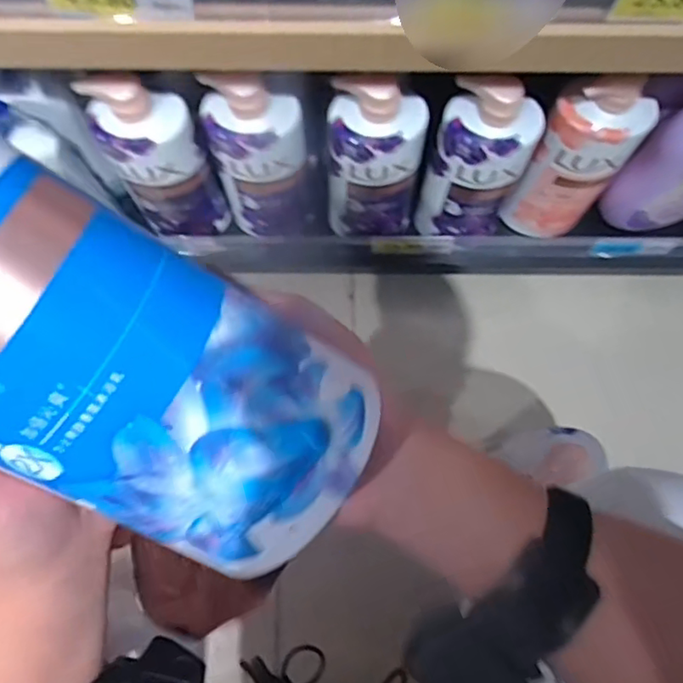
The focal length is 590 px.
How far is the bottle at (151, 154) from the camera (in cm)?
61.5
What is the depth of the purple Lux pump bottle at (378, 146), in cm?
61.2
